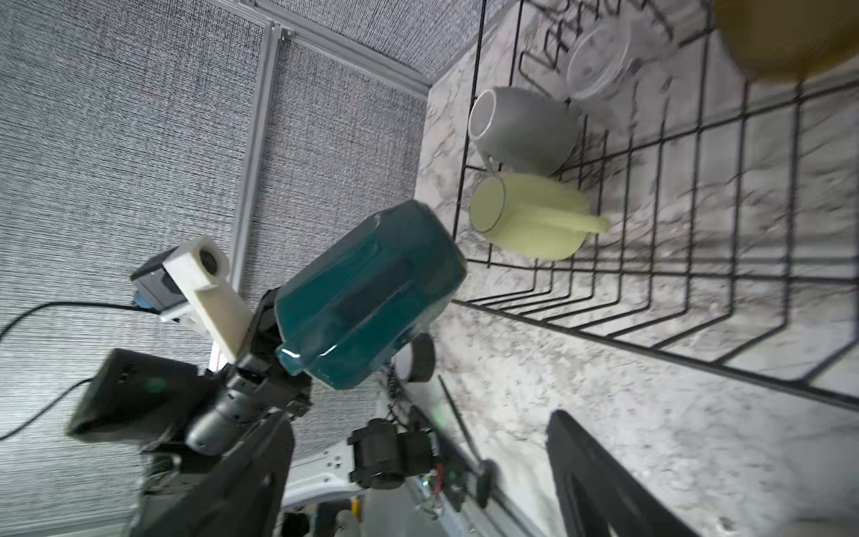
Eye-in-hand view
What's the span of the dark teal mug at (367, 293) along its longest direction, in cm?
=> Judging from the image, the dark teal mug at (367, 293) is about 11.6 cm long.
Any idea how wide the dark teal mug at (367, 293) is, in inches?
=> The estimated width of the dark teal mug at (367, 293) is 2.7 in.
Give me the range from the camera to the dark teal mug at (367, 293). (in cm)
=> The dark teal mug at (367, 293) appears at a camera distance of 16.2 cm.
